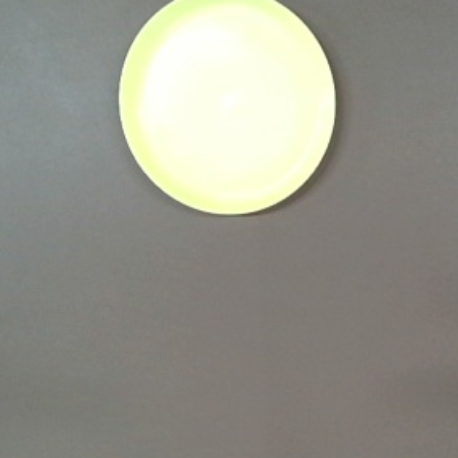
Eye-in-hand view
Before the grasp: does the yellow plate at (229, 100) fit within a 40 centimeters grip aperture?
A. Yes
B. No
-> A.
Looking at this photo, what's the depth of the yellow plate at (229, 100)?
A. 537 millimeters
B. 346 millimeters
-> A.
